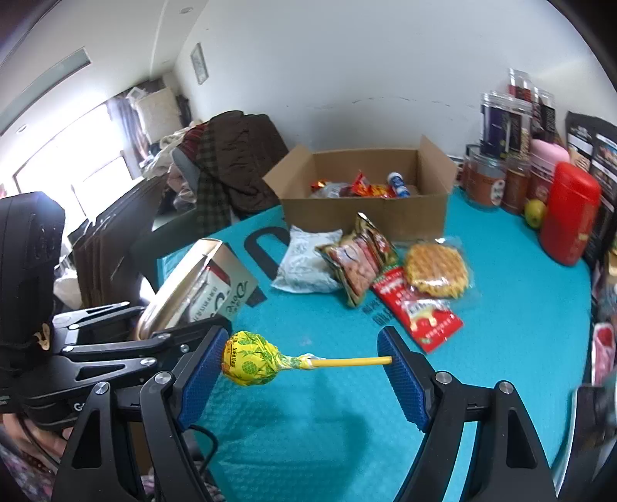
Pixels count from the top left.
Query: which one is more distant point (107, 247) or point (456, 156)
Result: point (107, 247)
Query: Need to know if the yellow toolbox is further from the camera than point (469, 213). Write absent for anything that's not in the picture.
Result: absent
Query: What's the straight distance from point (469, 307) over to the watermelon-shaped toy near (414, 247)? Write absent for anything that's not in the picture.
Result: absent
